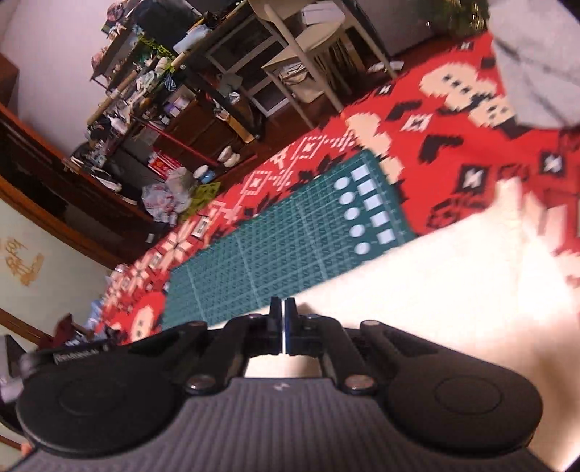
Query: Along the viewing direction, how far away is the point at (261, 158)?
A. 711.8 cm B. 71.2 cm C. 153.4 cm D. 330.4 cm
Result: C. 153.4 cm
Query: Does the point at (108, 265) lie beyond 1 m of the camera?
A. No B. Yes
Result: B. Yes
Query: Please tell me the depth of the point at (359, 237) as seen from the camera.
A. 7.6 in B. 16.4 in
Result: A. 7.6 in
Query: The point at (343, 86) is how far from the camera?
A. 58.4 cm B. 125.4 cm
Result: B. 125.4 cm
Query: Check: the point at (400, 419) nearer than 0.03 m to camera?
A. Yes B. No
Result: B. No
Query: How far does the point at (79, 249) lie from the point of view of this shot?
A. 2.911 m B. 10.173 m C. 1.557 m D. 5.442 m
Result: C. 1.557 m
